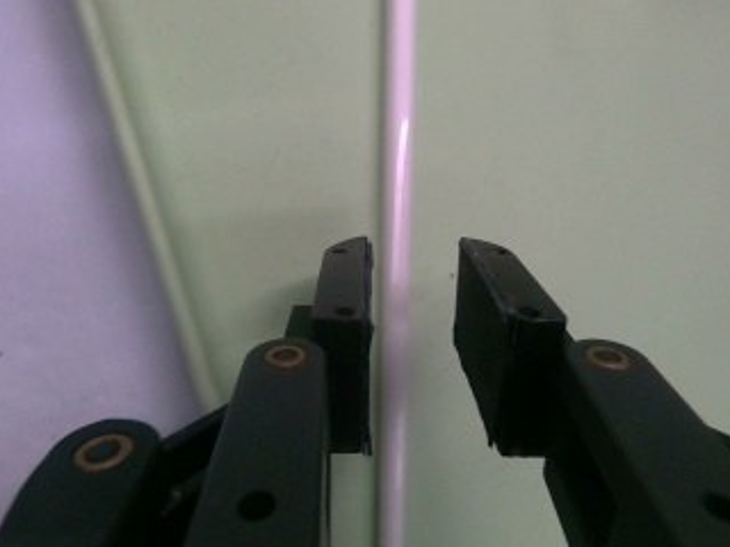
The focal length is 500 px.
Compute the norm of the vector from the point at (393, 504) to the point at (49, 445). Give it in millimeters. ~72 millimeters
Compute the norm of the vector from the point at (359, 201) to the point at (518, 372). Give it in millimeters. ~62 millimeters
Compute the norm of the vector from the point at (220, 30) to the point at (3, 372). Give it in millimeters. ~84 millimeters
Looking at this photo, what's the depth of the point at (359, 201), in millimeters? It's roughly 120 millimeters from the lens.
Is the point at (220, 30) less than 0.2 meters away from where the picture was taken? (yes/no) yes
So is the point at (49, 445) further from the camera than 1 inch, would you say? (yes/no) yes
